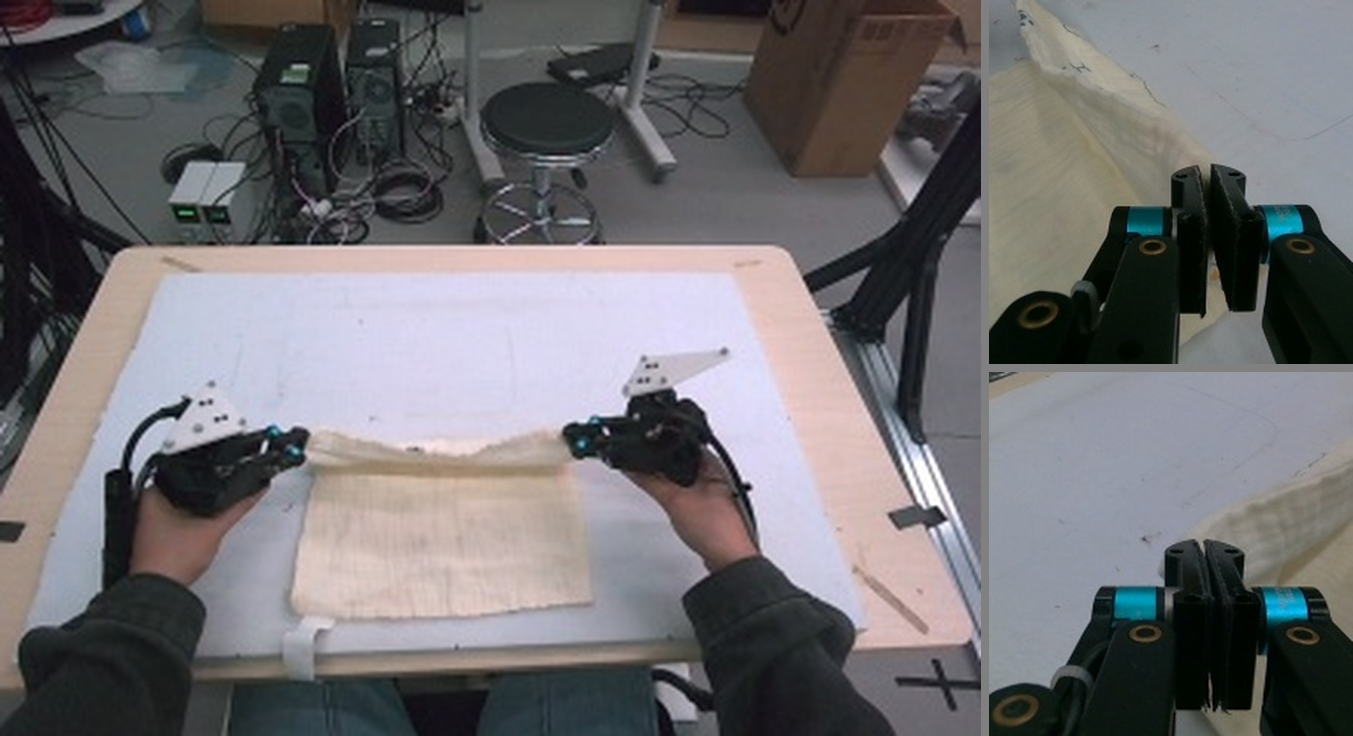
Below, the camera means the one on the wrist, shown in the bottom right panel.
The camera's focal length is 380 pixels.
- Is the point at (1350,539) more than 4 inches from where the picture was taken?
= Yes
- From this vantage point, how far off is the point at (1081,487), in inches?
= 10.5
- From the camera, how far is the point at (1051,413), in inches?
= 13.4
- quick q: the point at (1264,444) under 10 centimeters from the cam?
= No
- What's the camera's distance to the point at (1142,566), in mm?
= 218
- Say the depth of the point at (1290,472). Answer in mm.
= 275
